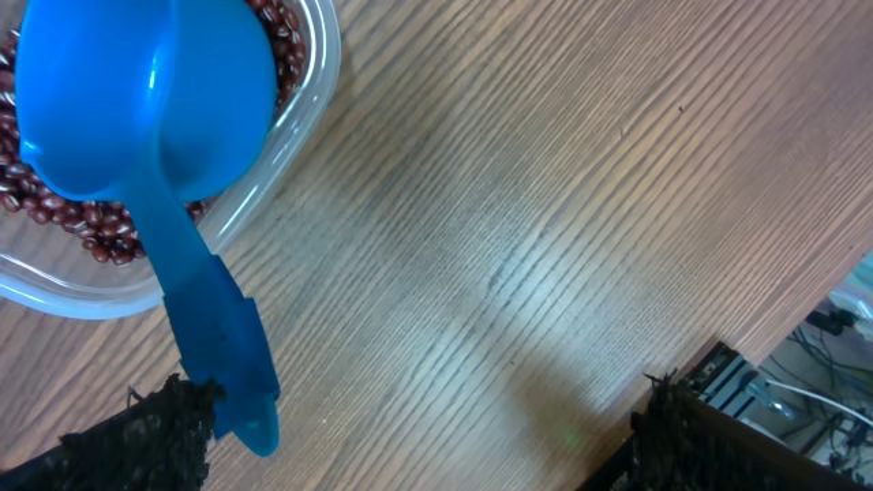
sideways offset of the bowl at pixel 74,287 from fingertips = 136 mm left.
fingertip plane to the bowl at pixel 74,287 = 71 mm.
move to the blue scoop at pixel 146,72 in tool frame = 80 mm left, 64 mm up, 59 mm forward.
